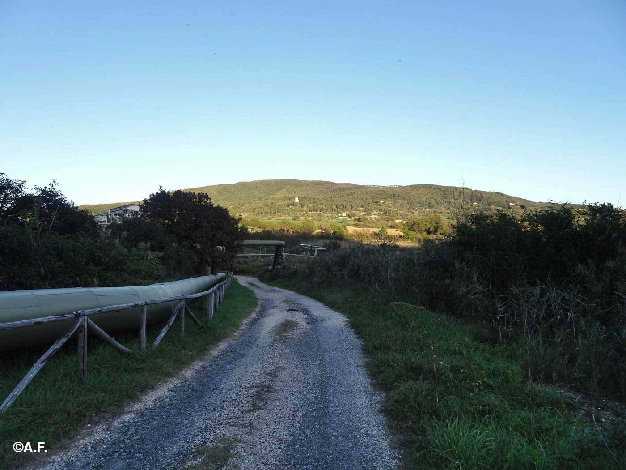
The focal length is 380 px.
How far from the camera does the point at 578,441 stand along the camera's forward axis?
327 centimetres

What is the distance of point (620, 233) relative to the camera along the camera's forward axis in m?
7.56

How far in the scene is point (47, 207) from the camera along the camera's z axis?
11195 millimetres

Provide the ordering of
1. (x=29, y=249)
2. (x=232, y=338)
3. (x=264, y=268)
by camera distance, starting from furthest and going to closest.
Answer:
(x=264, y=268), (x=232, y=338), (x=29, y=249)

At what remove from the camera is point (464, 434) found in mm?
3736

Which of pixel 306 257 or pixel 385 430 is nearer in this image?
pixel 385 430

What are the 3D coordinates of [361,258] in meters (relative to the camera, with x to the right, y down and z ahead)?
(2.45, 1.21, 19.14)

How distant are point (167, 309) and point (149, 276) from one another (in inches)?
138

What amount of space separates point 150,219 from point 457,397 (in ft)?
58.2

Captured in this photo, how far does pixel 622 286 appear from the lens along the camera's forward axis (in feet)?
21.7

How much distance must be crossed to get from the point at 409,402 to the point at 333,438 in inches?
47.3

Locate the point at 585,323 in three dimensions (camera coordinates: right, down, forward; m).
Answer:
(4.81, 1.57, 6.69)

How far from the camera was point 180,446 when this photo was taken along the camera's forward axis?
3881mm

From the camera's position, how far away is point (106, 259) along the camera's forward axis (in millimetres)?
10109

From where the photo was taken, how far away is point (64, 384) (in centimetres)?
482

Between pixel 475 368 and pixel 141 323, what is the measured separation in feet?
18.0

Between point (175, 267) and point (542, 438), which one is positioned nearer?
point (542, 438)

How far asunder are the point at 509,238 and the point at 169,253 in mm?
13154

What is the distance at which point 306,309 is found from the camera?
14.8 metres

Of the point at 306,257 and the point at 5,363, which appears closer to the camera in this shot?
the point at 5,363

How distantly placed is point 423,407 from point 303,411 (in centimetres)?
149

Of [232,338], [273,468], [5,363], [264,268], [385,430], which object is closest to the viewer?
[273,468]

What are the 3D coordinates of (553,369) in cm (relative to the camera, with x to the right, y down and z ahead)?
(361, 202, 568)
